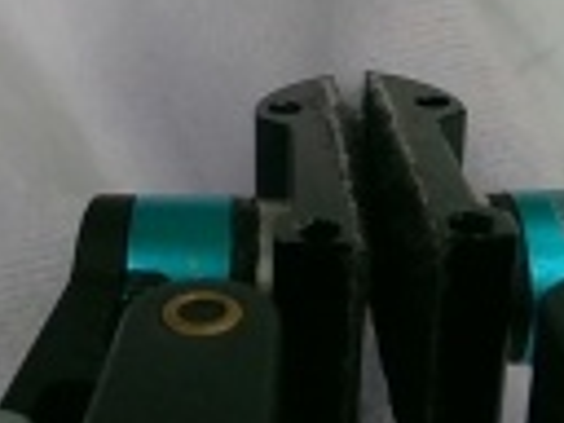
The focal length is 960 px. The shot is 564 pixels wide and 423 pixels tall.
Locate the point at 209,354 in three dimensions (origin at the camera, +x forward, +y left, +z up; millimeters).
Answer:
(66, 5, -9)

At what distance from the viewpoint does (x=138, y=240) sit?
8.4 cm

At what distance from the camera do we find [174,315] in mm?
70

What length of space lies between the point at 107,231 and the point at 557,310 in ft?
0.125

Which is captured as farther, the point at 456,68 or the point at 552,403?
the point at 456,68

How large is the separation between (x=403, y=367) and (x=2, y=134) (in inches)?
3.07

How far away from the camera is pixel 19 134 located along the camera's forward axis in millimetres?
143

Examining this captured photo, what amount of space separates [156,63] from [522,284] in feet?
0.293

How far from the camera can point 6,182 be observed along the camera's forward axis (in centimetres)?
13.4

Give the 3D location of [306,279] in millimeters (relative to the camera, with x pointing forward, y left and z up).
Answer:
(81, -2, -6)

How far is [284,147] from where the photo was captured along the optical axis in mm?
99

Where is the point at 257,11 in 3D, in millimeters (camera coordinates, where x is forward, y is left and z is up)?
(154, 4, 33)

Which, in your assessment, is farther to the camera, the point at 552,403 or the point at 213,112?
the point at 213,112

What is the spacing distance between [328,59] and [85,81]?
4.4 centimetres

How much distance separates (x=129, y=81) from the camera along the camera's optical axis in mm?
156

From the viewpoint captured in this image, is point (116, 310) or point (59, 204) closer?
point (116, 310)

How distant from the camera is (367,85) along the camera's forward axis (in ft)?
0.369

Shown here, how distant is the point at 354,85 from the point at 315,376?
58mm

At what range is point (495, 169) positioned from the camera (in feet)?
0.420

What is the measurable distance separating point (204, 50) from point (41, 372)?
0.090m

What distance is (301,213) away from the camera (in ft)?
0.278
